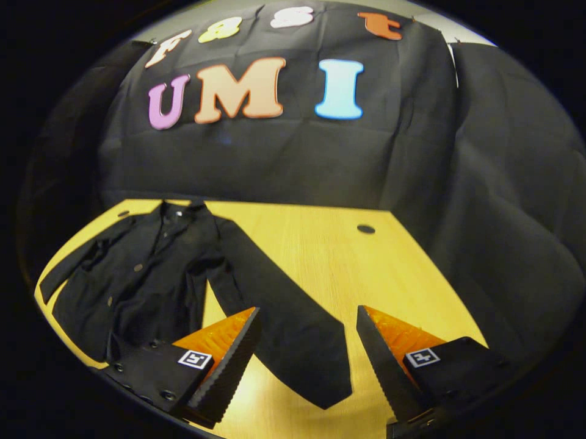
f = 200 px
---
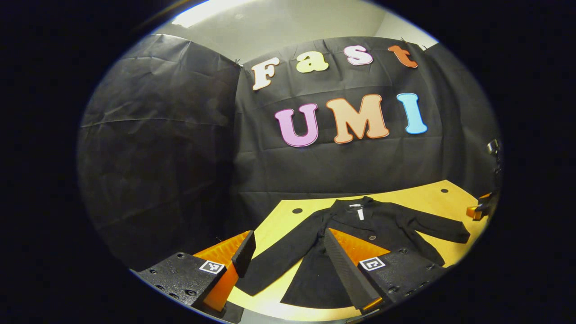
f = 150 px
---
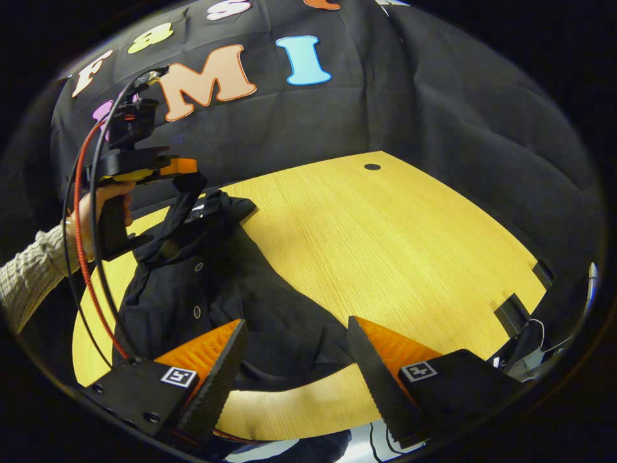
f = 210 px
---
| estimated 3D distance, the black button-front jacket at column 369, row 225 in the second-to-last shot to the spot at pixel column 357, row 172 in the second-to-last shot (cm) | 43.8 |
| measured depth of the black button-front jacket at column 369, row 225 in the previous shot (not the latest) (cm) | 41.0 |
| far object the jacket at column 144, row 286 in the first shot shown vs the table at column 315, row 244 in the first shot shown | table |
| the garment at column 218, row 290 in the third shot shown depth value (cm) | 32.3 |
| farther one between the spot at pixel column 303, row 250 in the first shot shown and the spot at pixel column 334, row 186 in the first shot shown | spot at pixel column 334, row 186 in the first shot shown |
